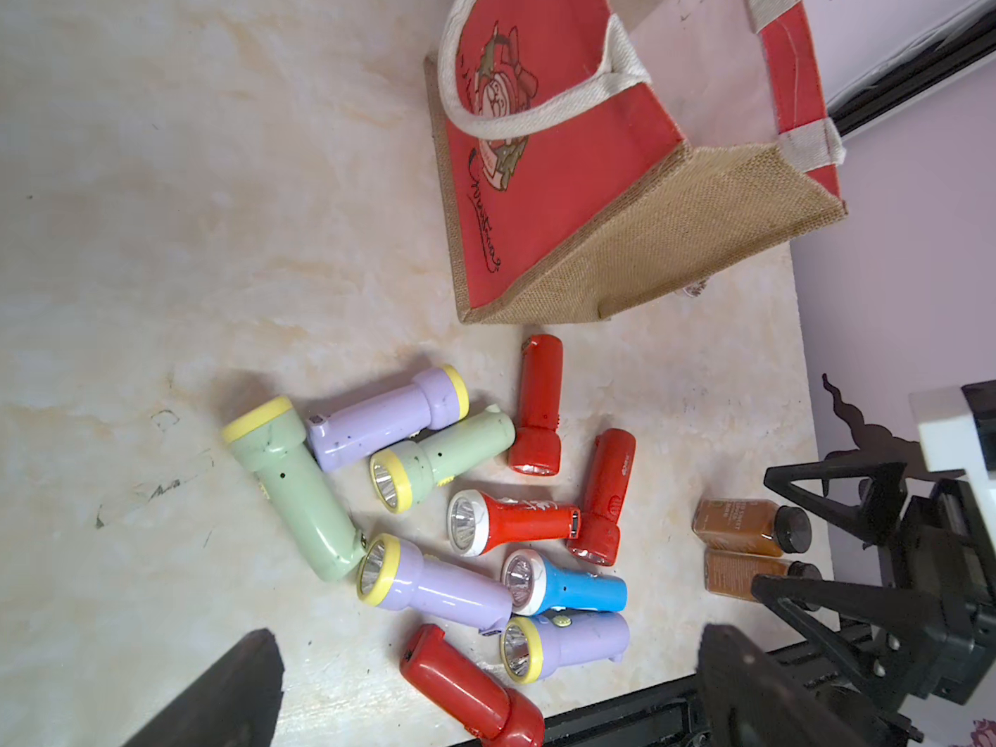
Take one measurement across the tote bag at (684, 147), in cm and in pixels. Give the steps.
Actual size ≈ 32.2 cm
Edges: (437, 160), (840, 140)
Apparent size = √((840 − 437)² + (160 − 140)²) = 403 px
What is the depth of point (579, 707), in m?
0.430
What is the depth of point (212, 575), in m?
0.308
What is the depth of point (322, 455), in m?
0.325
